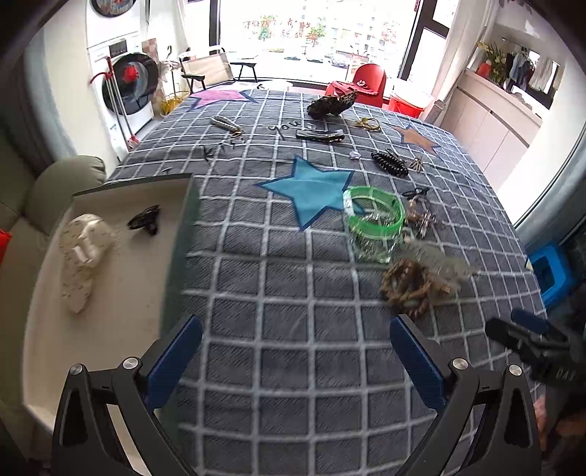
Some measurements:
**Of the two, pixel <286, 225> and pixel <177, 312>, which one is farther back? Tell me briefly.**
Comparing how far pixel <286, 225> and pixel <177, 312> are from the camera, the farther is pixel <286, 225>.

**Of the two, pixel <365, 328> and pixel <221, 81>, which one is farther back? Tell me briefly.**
Comparing how far pixel <365, 328> and pixel <221, 81> are from the camera, the farther is pixel <221, 81>.

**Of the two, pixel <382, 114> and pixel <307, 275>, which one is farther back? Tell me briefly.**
Comparing how far pixel <382, 114> and pixel <307, 275> are from the camera, the farther is pixel <382, 114>.

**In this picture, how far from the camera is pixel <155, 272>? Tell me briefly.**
The camera is separated from pixel <155, 272> by 7.3 inches.

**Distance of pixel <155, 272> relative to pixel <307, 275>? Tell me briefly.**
Between pixel <307, 275> and pixel <155, 272>, the distance is 5.7 inches.

